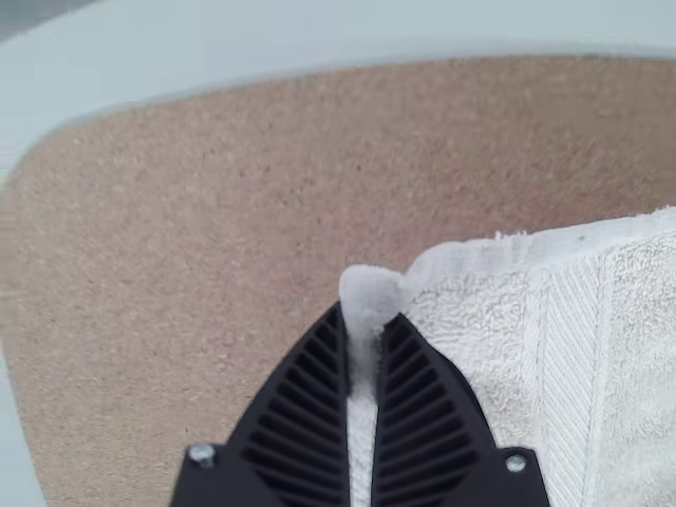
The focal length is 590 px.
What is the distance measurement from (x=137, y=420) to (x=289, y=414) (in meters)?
0.112

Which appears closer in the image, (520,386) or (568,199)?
(520,386)

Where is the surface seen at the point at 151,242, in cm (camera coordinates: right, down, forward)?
(-6.5, -0.7, 16.9)

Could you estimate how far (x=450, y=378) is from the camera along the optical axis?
0.085m

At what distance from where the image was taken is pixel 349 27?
0.171 m

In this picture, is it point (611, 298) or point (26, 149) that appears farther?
point (26, 149)

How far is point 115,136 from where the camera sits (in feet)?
0.547

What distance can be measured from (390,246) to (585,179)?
68 millimetres

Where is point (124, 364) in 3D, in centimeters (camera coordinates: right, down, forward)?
(-7.7, 3.2, 16.9)

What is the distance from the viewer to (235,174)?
16.9cm

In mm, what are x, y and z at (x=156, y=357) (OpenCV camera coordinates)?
(-65, 29, 170)

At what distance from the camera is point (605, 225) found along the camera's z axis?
0.158 m

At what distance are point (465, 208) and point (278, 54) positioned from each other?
7.5 centimetres

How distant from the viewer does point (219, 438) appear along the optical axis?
0.565 ft

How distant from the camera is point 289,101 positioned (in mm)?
170

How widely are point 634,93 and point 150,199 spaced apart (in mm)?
166

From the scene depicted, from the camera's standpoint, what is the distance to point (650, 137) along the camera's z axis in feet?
0.582

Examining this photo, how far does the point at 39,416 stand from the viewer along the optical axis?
167 mm

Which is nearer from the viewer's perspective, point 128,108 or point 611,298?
point 611,298

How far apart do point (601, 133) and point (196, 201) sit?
0.434 ft

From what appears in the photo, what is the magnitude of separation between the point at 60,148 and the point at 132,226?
40mm
